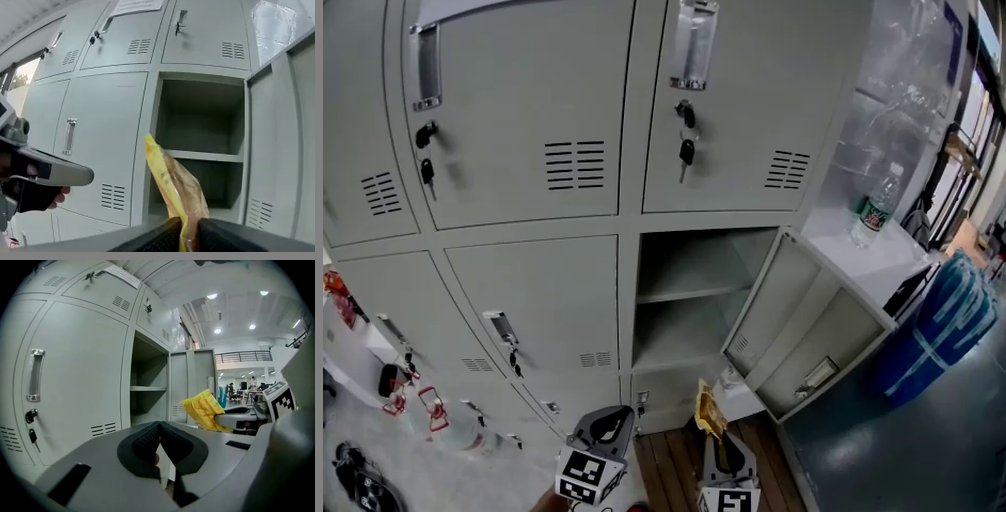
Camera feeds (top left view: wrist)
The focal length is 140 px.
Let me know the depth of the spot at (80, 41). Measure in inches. approximately 20.6 inches
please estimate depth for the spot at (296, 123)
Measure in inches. approximately 6.2 inches
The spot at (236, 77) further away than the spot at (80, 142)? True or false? false
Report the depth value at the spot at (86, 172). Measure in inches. approximately 7.1 inches
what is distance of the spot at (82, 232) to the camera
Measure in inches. approximately 13.1 inches
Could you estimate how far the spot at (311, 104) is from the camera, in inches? approximately 5.5 inches
